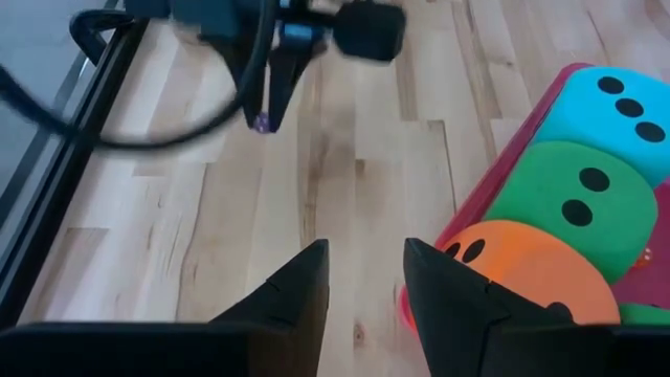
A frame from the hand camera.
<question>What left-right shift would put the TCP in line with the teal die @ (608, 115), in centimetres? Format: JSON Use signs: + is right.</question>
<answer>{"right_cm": 16.9}</answer>
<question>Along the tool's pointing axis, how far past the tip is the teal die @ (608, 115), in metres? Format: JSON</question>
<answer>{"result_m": 0.130}</answer>
